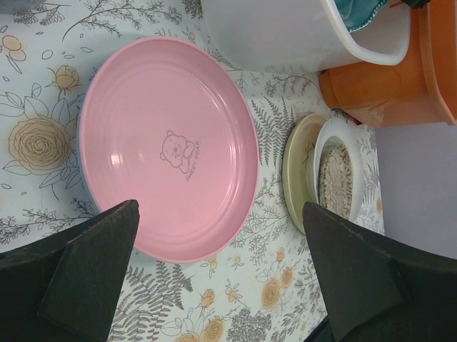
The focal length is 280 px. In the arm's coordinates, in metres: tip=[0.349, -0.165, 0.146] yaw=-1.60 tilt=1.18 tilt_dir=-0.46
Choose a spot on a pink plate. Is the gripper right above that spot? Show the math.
Pink plate: pixel (167, 135)
Going straight down, the gripper lands at: (115, 206)
Error right in the picture ≈ 0.037 m
Error up in the picture ≈ 0.066 m
Picture right, in the arm's axes = (cos(yaw), sin(yaw)) = (cos(-1.60), sin(-1.60)) = (-0.029, -1.000)
Picture up, in the arm's axes = (-sin(yaw), cos(yaw)) = (1.000, -0.029)
Move = error right * picture right + error up * picture up = 0.037 * (-0.029, -1.000) + 0.066 * (1.000, -0.029) = (0.065, -0.039) m
New position = tip + move = (0.349, -0.165) + (0.065, -0.039) = (0.414, -0.204) m
Distance to move = sqrt(0.065^2 + (-0.039)^2) = 0.076 m
Lined up (within 0.02 m)? 0.076 >= 0.02, so no
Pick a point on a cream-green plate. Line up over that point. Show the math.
Cream-green plate: pixel (300, 145)
Going straight down, the gripper lands at: (115, 206)
Error right in the picture ≈ 0.281 m
Error up in the picture ≈ 0.096 m
Picture right, in the arm's axes = (cos(yaw), sin(yaw)) = (cos(-1.60), sin(-1.60)) = (-0.029, -1.000)
Picture up, in the arm's axes = (-sin(yaw), cos(yaw)) = (1.000, -0.029)
Move = error right * picture right + error up * picture up = 0.281 * (-0.029, -1.000) + 0.096 * (1.000, -0.029) = (0.088, -0.284) m
New position = tip + move = (0.349, -0.165) + (0.088, -0.284) = (0.437, -0.449) m
Distance to move = sqrt(0.088^2 + (-0.284)^2) = 0.297 m
Lined up already (within 0.02 m)? 0.297 >= 0.02, so no
